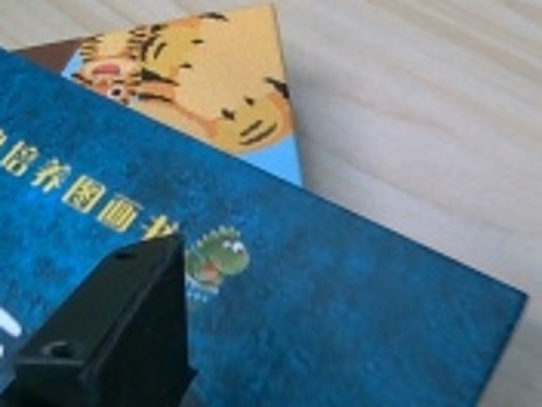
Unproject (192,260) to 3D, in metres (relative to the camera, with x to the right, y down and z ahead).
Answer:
(-0.014, 0.011, 0.126)

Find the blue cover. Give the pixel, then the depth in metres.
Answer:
[318, 337], 0.115 metres

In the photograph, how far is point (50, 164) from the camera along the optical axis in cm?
14.3

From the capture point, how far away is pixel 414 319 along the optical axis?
11.4cm

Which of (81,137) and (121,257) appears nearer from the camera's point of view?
(121,257)

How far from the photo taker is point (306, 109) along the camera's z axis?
0.186 metres

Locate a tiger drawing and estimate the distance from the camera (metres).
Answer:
(198, 84), 0.160 metres

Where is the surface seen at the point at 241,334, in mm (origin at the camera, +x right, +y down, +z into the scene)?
(-5, 22, 113)

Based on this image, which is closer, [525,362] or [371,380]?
[371,380]

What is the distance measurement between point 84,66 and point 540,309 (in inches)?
4.81

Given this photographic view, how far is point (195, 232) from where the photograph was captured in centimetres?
13.0

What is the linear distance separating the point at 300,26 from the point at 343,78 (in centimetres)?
2.5

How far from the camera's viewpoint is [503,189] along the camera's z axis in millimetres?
163

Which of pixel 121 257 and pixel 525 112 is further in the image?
pixel 525 112

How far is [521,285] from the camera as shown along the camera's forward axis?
150 millimetres

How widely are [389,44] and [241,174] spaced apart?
0.080 metres

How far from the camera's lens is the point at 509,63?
18.1 cm

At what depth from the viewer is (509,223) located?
0.158m
